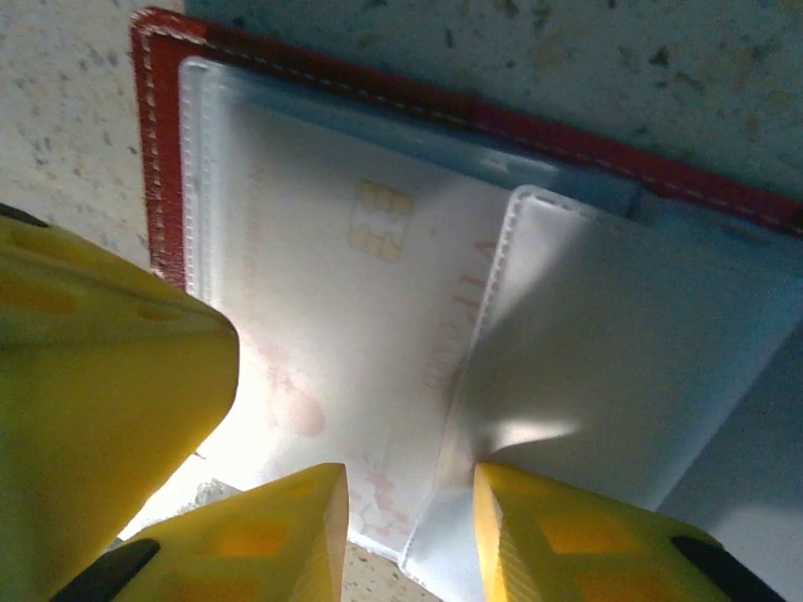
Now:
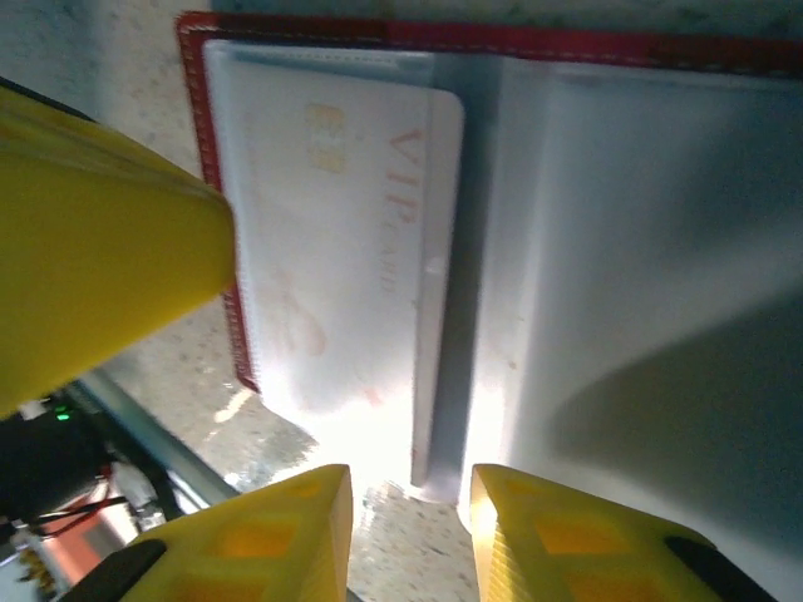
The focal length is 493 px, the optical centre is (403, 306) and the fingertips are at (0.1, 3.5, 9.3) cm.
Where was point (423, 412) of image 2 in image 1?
[442, 499]
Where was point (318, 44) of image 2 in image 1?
[373, 107]
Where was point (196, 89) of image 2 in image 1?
[151, 107]
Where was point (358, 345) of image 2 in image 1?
[372, 432]
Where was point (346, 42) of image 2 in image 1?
[415, 112]
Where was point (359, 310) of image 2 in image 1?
[386, 401]
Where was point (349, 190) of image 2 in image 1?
[401, 280]
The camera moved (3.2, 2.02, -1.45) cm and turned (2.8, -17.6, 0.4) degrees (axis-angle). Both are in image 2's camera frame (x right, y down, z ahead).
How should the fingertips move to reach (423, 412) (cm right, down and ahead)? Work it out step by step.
Same point in image 1: (442, 499)
Lens distortion: small
With the camera's turn undone = (442, 499) rotated by (-2.8, 17.6, -0.4) degrees = (608, 543)
Disparity in x = 608 - 423 = 185 px
Pixels from centre = 608 - 403 = 205 px
Depth = (focal length · move right - pixels from centre · move ahead) / disparity = (493 · 3.2 - 205 · (-1.45)) / 185 = (1577.6 - (-297.25)) / 185 = 1874.85 / 185 = 10.1 cm
Right of the camera = (x - centre x) · depth / focal length = (423 - 403) · 10.1 / 493 = 0.4 cm
Down from the camera = (y - centre y) · depth / focal length = (412 - 306) · 10.1 / 493 = 2.2 cm
Offset = (right, down, depth) - fingertips = (0.4, 2.2, 10.1) - (0.1, 3.5, 9.3) = (0.3, -1.3, 0.8) cm
Between the fingers? maybe
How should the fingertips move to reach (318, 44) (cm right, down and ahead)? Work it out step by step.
Same point in image 1: (373, 107)
Lens distortion: small
With the camera's turn undone = (373, 107) rotated by (-2.8, 17.6, -0.4) degrees = (525, 129)
Disparity in x = 525 - 318 = 207 px
Pixels from centre = 525 - 403 = 122 px
Depth = (focal length · move right - pixels from centre · move ahead) / disparity = (493 · 3.2 - 122 · (-1.45)) / 207 = (1577.6 - (-176.9)) / 207 = 1754.5 / 207 = 8.5 cm
Right of the camera = (x - centre x) · depth / focal length = (318 - 403) · 8.5 / 493 = -1.5 cm
Down from the camera = (y - centre y) · depth / focal length = (44 - 306) · 8.5 / 493 = -4.5 cm
Offset = (right, down, depth) - fingertips = (-1.5, -4.5, 8.5) - (0.1, 3.5, 9.3) = (-1.6, -8.0, -0.8) cm
Between the fingers? no
